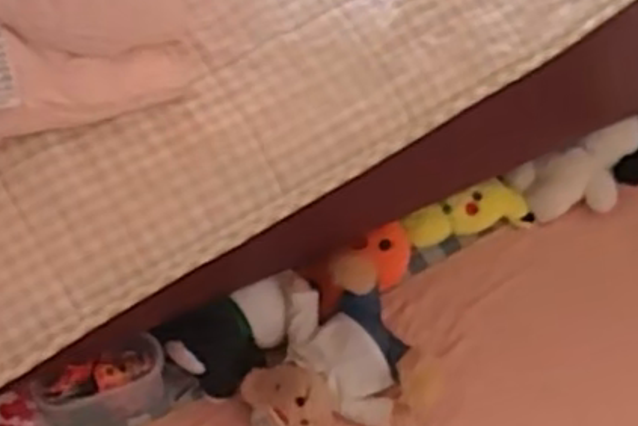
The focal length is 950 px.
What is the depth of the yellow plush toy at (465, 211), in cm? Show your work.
Endpoints: (406, 234), (525, 196)
Real size ≈ 19.9 cm
Apparent size = √((525 − 406)² + (234 − 196)²) = 125 px
Depth = focal length × real size ÷ apparent size = 950 × 19.9 ÷ 125 = 151.2 cm
